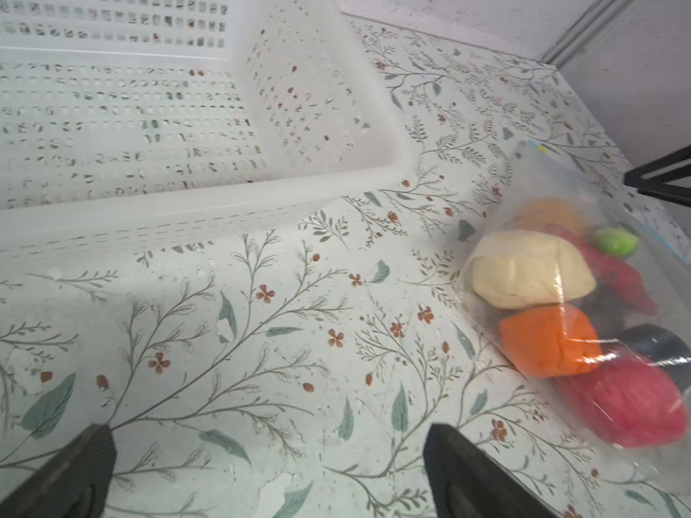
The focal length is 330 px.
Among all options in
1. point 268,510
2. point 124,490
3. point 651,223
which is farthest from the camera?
point 651,223

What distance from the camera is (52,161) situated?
0.204 metres

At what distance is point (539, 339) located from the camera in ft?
0.991

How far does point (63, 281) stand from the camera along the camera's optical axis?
179 millimetres

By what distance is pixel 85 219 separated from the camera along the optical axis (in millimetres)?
110

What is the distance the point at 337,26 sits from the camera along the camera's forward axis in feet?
0.841

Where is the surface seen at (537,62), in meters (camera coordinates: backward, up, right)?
(-0.737, 0.354, 0.354)

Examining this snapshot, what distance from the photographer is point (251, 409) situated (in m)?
0.208

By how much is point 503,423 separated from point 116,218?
314 millimetres

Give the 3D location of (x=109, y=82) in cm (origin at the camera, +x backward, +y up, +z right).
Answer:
(-25.6, 14.8, -20.8)

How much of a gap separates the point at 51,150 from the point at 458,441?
29.3cm

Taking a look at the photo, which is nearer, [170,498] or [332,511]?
[170,498]

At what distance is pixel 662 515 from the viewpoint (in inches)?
13.55

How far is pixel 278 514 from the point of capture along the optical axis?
0.632 feet

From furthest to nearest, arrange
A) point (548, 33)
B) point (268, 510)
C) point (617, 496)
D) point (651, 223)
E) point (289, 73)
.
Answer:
point (548, 33)
point (651, 223)
point (617, 496)
point (289, 73)
point (268, 510)

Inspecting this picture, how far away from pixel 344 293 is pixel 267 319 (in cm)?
7.1

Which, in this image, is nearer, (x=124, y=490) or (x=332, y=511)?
(x=124, y=490)

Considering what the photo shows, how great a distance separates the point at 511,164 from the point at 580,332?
0.274 meters

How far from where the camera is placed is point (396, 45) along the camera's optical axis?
1.720ft

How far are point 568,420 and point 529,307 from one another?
97mm

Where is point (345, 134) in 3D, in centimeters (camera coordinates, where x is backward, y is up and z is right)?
(-25.1, 8.6, -0.3)

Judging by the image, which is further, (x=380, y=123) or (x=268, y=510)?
(x=380, y=123)

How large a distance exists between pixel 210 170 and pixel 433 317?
227 millimetres
